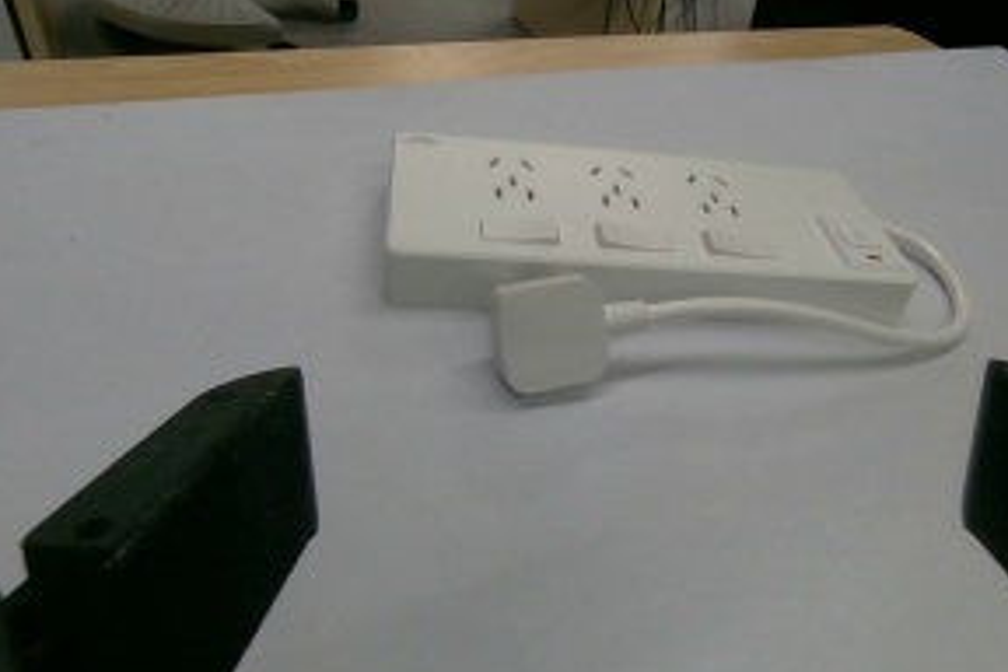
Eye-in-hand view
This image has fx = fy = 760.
Query: How wide is the plug at pixel (551, 330) where the fingers would close on it? Report lengths in inches.
Result: roughly 1.5 inches
Query: Depth to the plug at pixel (551, 330), please. Report lengths in inches.
Result: roughly 9.7 inches
